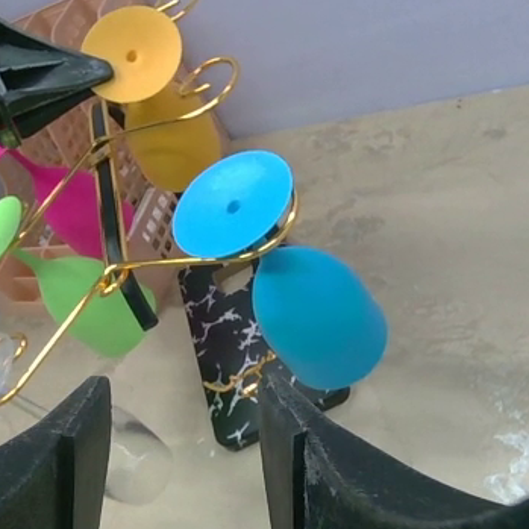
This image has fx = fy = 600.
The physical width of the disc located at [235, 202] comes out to 7.4 cm.
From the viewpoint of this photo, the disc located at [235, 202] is 33.6 cm away.
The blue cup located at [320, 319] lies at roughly 38.4 cm from the camera.
